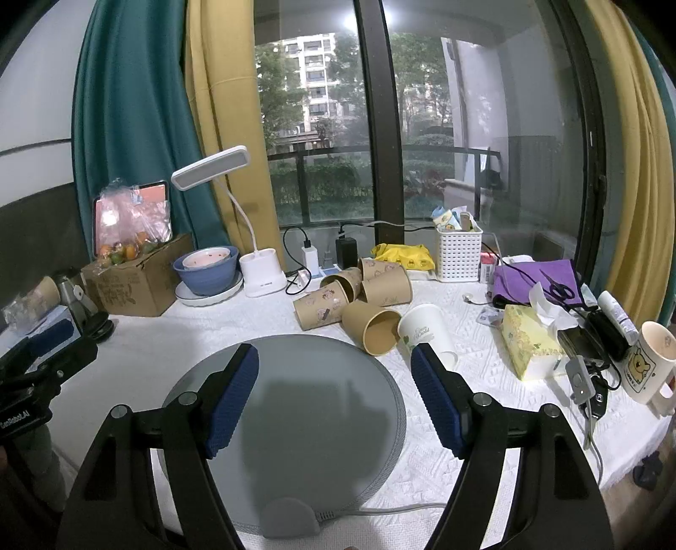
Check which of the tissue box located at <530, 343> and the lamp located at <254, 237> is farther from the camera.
It's the lamp.
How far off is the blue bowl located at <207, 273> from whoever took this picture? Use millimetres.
It's roughly 538mm from the lens.
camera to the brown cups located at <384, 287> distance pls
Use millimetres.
482mm from the camera.
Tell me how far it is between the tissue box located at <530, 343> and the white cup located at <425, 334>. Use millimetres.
Somewhere around 158mm.
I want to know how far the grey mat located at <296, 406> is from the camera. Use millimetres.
That's 290mm.
